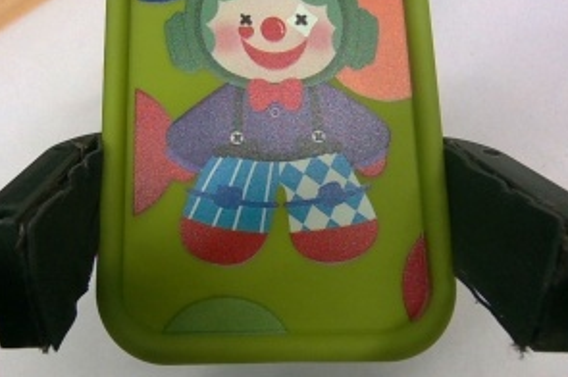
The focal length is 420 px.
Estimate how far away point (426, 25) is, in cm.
8.9
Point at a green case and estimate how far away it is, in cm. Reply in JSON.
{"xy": [274, 260], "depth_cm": 8.2}
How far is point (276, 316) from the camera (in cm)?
8.0
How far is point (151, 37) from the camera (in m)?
0.089
